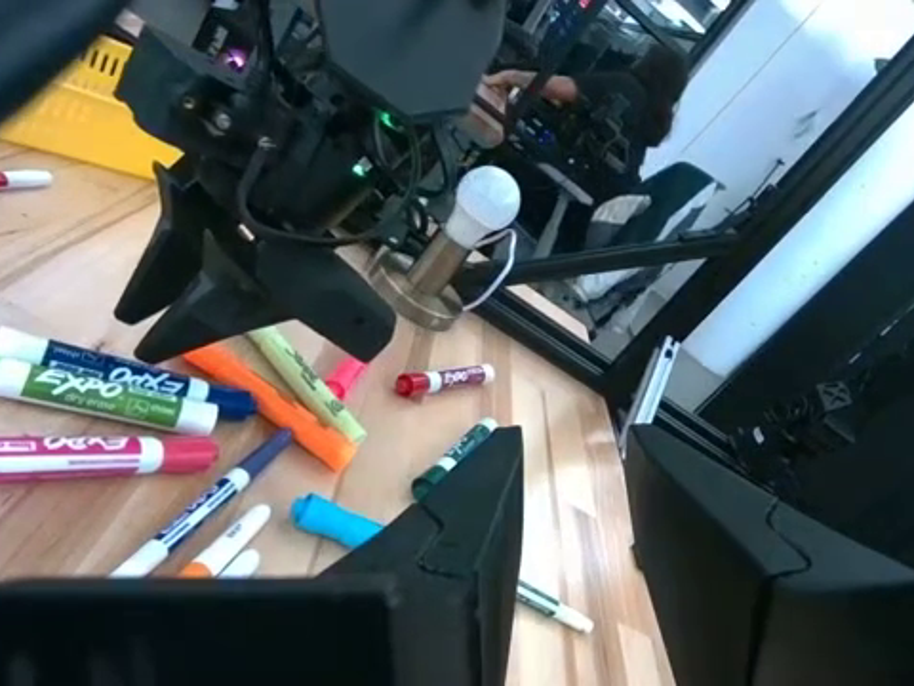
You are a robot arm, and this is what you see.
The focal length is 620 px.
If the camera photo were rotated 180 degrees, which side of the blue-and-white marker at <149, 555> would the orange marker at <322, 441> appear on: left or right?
left
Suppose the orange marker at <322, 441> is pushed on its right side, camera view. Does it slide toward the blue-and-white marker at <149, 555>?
yes
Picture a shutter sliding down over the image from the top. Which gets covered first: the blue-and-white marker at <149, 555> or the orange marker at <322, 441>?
the orange marker
